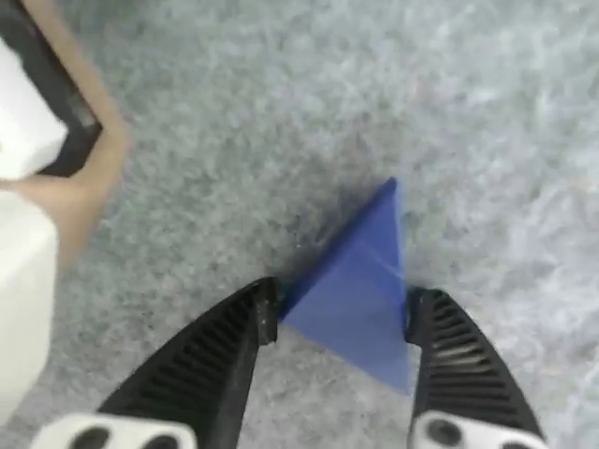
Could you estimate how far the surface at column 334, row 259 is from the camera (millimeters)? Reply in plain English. It's about 119 mm away.
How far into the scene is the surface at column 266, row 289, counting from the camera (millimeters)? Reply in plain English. It's about 119 mm away.
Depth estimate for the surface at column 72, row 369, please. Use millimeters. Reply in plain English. Its depth is about 136 mm.
